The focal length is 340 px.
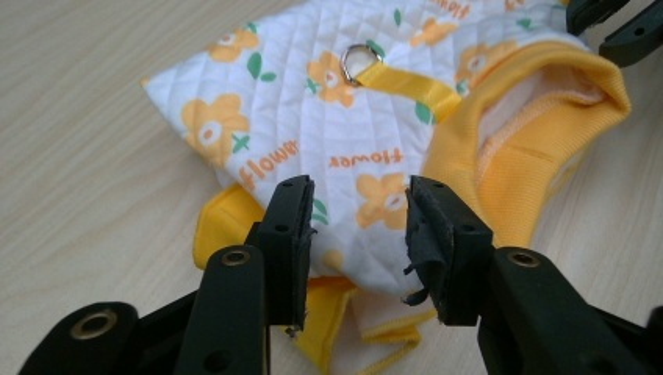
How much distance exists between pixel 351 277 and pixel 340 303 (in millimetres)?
15

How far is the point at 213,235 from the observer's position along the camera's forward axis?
5.24 inches

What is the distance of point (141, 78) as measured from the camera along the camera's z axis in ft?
0.682

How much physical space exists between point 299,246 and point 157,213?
11.5 cm

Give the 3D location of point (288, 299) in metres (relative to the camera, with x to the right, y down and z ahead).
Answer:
(-0.010, 0.025, 0.076)

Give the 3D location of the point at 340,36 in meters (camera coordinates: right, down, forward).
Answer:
(0.005, -0.083, 0.186)

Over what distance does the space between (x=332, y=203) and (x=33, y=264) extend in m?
0.137

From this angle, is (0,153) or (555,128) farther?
(0,153)

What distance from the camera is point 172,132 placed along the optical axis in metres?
0.187

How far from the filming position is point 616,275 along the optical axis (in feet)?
0.490

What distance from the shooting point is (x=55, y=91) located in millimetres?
201

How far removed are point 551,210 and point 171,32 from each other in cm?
25.7

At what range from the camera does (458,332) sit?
137mm

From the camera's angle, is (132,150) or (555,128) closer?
(555,128)

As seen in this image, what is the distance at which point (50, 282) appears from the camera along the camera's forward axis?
0.145 metres

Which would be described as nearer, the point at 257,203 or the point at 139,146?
the point at 257,203

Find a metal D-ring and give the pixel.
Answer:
(355, 61)

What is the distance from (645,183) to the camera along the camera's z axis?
6.84 inches
